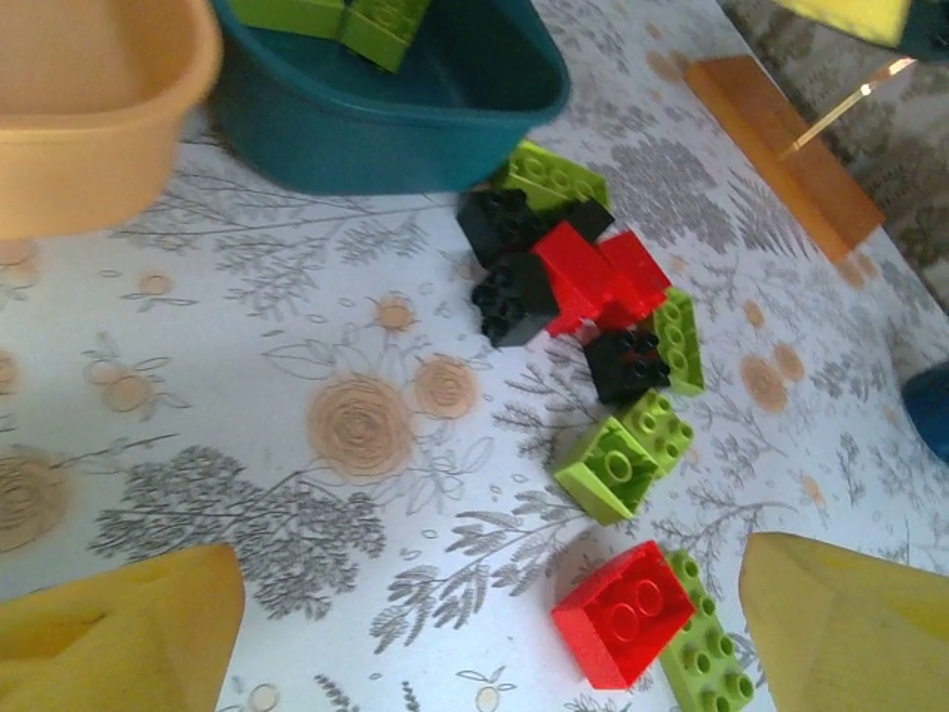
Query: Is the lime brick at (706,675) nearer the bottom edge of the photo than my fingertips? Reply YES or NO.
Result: YES
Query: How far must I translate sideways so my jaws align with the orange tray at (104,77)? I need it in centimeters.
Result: left 15.1 centimeters
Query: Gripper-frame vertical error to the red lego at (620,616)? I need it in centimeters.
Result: down 10.5 centimeters
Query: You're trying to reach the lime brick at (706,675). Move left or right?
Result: right
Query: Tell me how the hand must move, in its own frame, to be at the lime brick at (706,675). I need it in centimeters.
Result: right 8.8 centimeters; down 14.1 centimeters; forward 8.0 centimeters
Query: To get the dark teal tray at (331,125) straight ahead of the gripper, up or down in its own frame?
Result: up
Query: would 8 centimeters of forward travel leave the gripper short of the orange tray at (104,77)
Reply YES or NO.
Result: YES
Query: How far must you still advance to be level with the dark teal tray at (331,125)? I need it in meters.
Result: about 0.155 meters
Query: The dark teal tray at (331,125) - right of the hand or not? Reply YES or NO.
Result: NO
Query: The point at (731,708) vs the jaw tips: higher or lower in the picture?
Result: lower
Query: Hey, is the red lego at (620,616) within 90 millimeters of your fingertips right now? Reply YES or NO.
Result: NO
